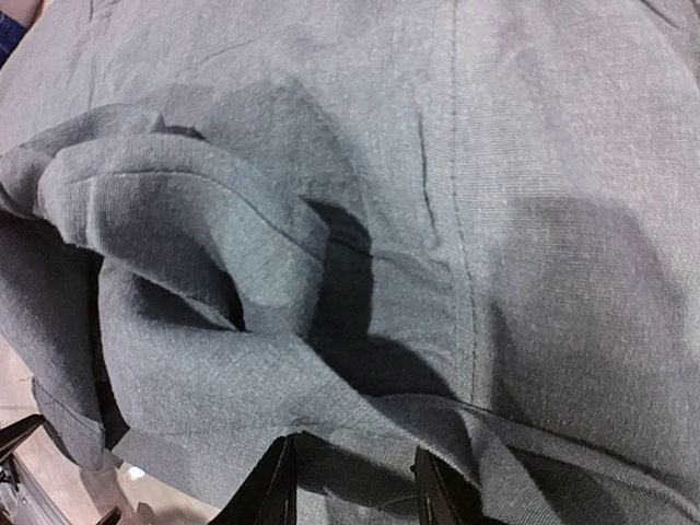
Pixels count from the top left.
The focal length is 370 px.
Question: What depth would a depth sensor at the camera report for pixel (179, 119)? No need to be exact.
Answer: Approximately 131 mm

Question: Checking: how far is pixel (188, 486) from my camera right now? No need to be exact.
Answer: Approximately 126 mm

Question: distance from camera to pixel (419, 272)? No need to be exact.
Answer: Approximately 93 mm

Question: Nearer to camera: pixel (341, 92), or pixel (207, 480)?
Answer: Pixel (341, 92)

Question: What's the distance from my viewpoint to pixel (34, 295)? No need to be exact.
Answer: Approximately 110 mm

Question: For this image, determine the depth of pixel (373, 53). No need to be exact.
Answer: Approximately 95 mm

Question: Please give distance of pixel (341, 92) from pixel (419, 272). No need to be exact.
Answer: Approximately 54 mm

